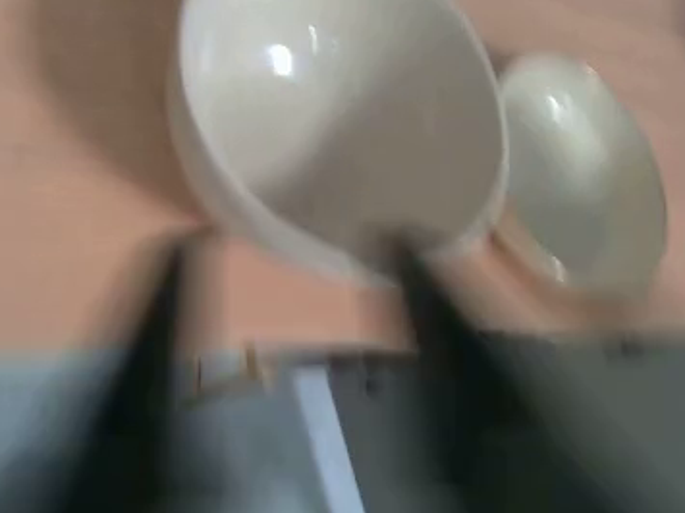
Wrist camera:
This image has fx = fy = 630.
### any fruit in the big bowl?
No, the big bowl is empty.

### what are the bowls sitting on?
a pinkish-tan, wood-like surface

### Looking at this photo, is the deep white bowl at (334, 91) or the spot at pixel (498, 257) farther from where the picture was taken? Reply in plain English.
The farther one is the spot at pixel (498, 257).

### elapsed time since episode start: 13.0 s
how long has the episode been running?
It's been running for 13.0 s.

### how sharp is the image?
It's blurry overall, with the dark gripper fingers especially out of focus.

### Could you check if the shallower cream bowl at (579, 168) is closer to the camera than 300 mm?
No.

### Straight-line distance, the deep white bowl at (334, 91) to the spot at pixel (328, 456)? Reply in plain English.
Roughly 967 mm in a straight line.

